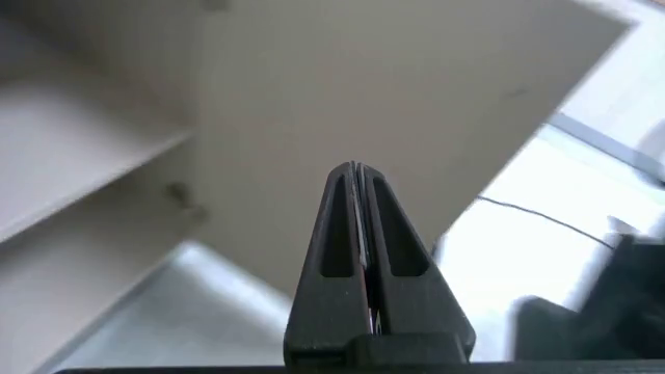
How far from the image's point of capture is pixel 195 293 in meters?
0.792

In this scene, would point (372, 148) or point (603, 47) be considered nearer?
point (603, 47)

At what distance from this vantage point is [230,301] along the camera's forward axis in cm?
80.5

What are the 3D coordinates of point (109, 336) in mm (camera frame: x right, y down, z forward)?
(-447, 288, 675)

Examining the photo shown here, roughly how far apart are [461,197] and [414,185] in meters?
0.062

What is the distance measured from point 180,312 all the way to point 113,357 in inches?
5.63

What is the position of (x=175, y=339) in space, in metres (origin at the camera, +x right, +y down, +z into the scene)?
(-0.332, 0.309, 0.712)

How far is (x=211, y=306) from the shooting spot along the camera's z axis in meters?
0.783

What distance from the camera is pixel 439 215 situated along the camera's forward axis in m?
0.459

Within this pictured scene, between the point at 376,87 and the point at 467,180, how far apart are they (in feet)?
0.516

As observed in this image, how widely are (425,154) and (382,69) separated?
114 mm

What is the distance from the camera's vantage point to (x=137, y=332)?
0.696m

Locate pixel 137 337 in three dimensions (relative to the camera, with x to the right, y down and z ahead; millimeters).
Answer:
(-399, 296, 690)

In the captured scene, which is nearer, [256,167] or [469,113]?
[469,113]

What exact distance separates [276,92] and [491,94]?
0.833 feet

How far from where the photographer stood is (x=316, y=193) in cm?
51.5

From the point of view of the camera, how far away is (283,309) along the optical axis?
831 mm

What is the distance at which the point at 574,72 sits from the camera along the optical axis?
1.001 ft

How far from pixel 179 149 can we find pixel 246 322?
431 millimetres

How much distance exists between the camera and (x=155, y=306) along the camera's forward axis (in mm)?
742
